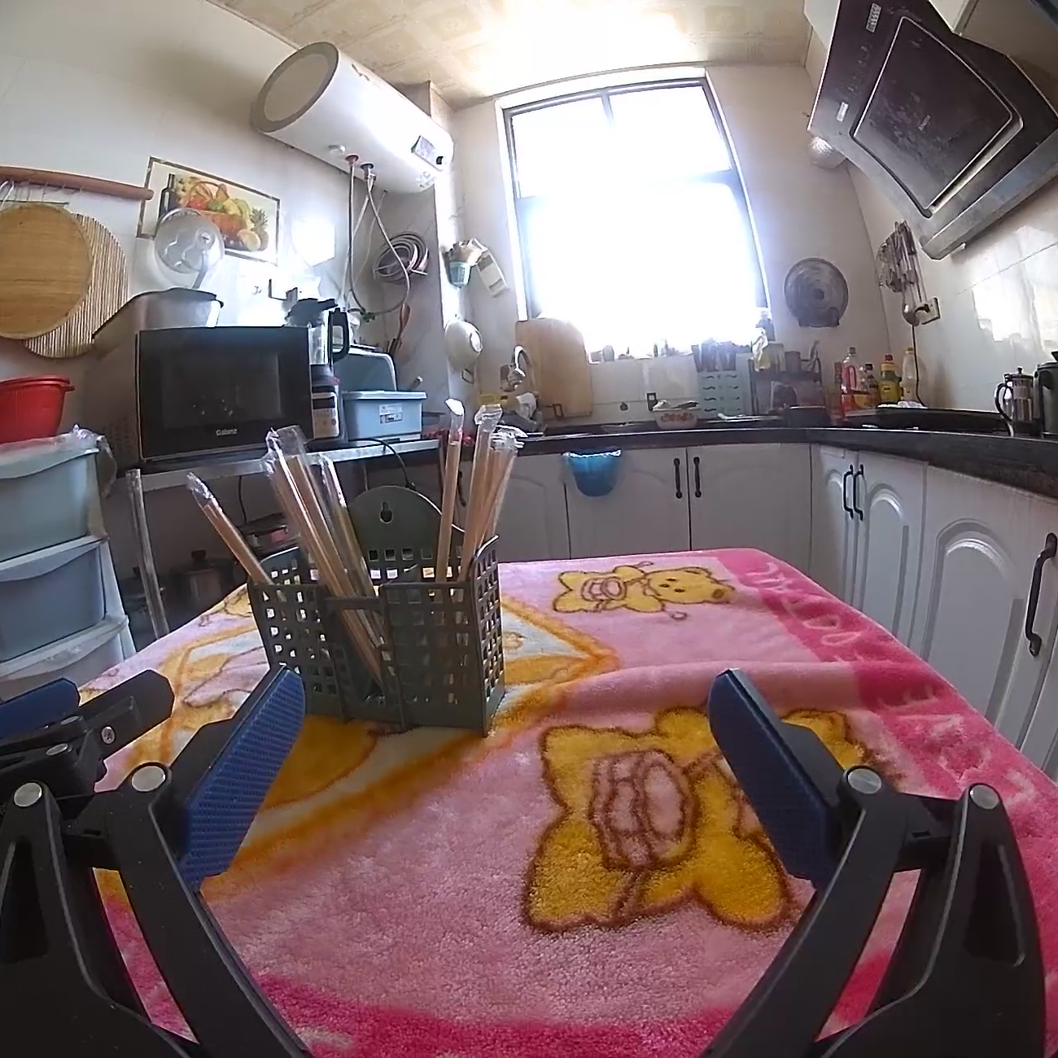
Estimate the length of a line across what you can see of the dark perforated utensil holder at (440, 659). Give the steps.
Physical size ~ 17.8 cm
Edges: (370, 720), (387, 486)
Size in pixels = sqrt((387 - 370)**2 + (720 - 486)**2) = 235 px
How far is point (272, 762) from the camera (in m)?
0.089
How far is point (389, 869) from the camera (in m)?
0.196
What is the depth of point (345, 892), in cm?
18.0
